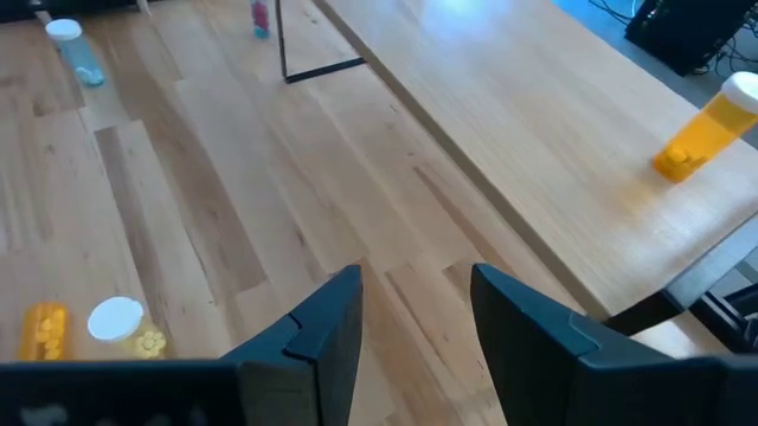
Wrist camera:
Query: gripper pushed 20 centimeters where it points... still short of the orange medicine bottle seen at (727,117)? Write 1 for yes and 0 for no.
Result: 0
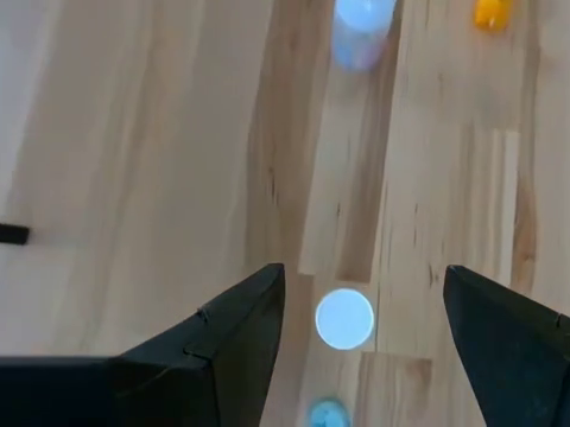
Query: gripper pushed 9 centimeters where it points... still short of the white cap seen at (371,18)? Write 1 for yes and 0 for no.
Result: 1
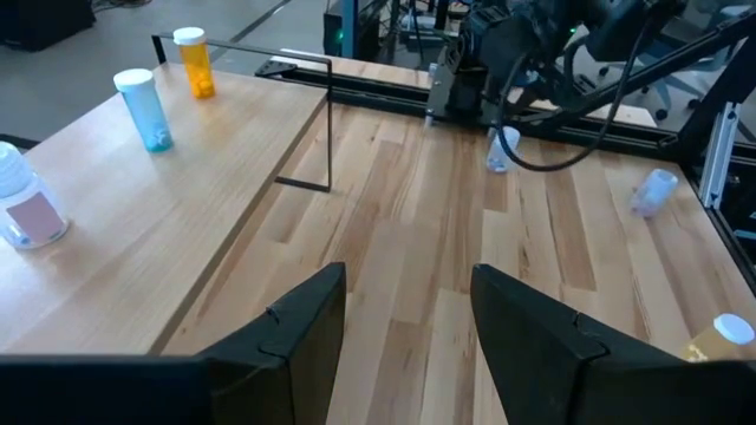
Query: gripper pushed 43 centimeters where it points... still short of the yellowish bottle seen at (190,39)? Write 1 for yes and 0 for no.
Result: 0
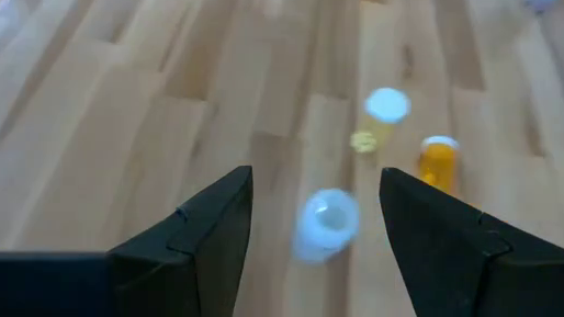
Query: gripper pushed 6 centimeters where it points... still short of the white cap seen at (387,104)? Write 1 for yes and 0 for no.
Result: 1
